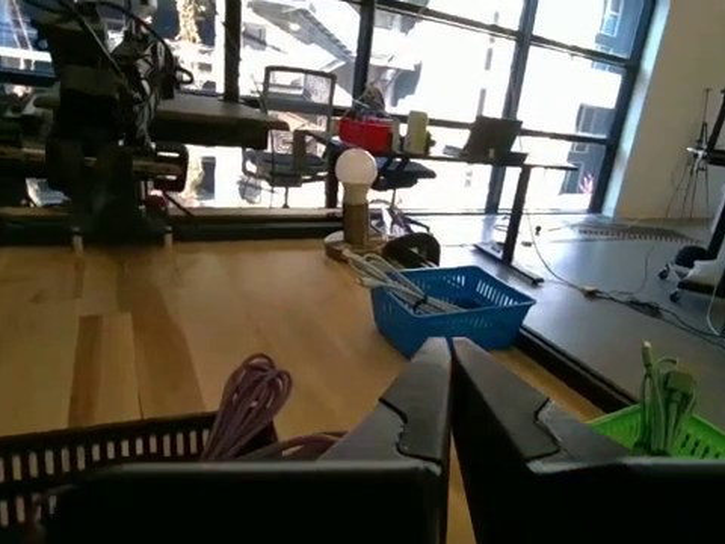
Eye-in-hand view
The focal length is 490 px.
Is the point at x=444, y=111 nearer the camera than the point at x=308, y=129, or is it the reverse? The point at x=308, y=129.
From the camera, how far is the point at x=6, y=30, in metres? About 2.97 meters.
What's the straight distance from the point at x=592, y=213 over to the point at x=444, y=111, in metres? About 2.15 meters.
